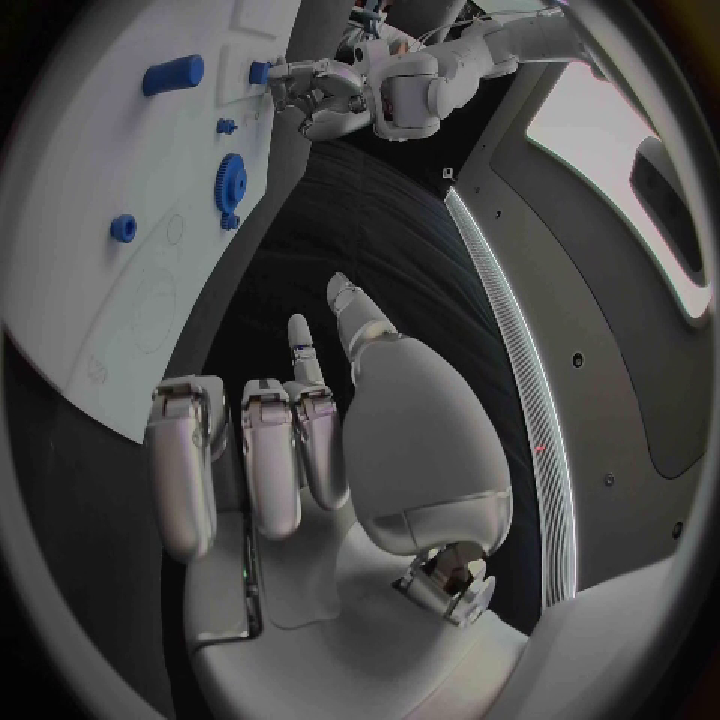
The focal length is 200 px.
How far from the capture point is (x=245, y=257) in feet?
1.21

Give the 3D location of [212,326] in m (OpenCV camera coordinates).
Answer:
(-0.243, -0.044, 0.294)

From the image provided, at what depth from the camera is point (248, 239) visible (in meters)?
0.36

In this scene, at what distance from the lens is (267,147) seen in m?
0.25

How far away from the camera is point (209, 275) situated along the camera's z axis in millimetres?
219

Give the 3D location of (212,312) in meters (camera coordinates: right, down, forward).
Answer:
(-0.235, -0.061, 0.282)

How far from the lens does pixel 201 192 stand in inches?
5.68

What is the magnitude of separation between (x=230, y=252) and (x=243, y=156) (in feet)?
0.44

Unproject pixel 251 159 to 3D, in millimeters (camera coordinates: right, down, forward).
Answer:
(-153, -237, 221)

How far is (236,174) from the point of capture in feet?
0.58

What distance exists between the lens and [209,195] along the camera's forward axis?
0.16 metres

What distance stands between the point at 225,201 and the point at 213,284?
11.7 cm

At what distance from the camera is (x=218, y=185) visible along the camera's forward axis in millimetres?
164

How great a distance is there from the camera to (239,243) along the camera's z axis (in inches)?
12.51
